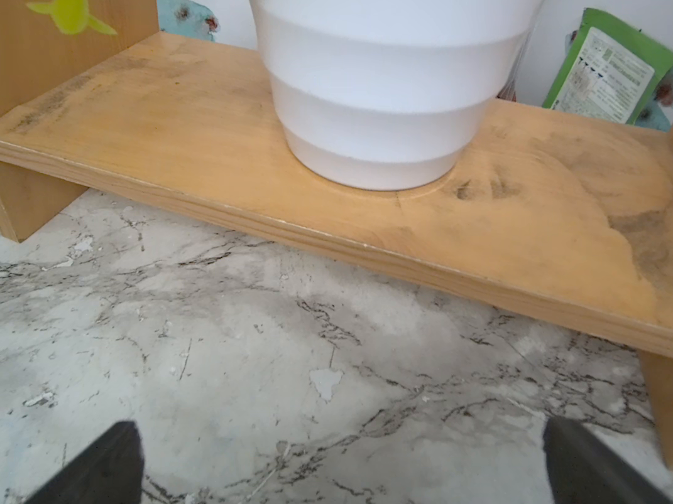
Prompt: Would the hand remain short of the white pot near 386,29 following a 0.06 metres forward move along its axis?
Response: yes

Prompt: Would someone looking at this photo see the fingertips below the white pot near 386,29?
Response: yes

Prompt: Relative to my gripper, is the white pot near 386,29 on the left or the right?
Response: right

